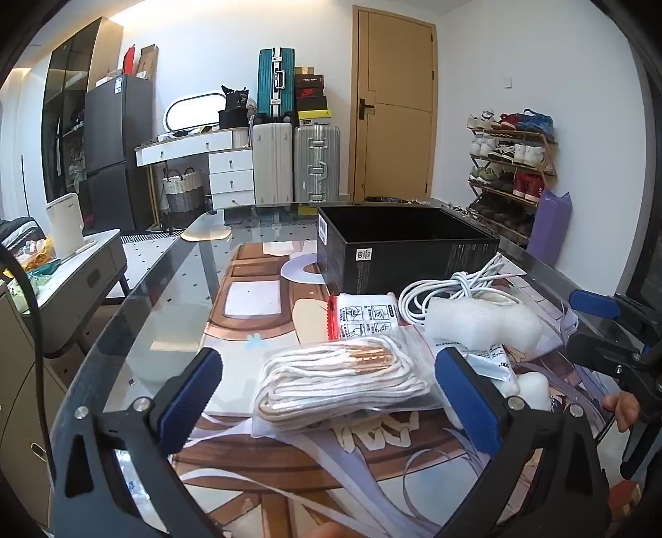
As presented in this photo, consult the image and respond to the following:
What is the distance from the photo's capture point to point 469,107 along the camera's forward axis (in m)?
1.640

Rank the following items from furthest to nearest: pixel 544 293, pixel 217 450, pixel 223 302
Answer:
pixel 544 293 → pixel 223 302 → pixel 217 450

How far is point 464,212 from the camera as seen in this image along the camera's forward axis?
1860 mm

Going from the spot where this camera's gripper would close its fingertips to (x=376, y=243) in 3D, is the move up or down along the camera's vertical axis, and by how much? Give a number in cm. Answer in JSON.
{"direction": "up", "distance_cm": 5.9}

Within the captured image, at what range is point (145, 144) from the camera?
1.413 metres

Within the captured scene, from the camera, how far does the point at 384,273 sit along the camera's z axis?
0.690 ft

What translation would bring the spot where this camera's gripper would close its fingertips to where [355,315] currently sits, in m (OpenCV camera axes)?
(0.020, -0.004, 0.061)

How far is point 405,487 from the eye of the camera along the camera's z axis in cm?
9.6

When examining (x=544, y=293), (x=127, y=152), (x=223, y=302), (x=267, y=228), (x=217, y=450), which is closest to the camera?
(x=217, y=450)

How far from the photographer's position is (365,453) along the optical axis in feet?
0.385

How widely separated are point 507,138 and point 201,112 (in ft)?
7.907

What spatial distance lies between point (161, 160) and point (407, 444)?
216.3cm

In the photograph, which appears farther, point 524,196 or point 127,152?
point 127,152

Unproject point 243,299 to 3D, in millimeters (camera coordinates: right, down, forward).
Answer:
(-88, 24, 249)

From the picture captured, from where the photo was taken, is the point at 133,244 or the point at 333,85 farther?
the point at 333,85

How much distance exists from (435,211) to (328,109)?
1.808 meters

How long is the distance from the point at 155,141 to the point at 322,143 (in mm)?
1340

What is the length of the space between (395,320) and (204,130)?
6.511 feet

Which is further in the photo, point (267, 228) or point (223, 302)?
point (267, 228)

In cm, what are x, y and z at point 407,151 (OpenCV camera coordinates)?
(79.6, -126.5, 229.2)

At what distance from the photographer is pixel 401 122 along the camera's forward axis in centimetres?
212.2

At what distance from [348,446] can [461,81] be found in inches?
105.21

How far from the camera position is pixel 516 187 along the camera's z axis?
1.212m

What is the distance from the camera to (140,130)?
1.457 metres

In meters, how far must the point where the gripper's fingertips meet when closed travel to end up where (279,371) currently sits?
0.037

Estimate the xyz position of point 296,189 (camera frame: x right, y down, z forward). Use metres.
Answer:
(-0.250, -0.653, 1.848)

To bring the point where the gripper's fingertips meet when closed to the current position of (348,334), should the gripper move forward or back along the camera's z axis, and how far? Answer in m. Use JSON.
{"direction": "forward", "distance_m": 0.049}
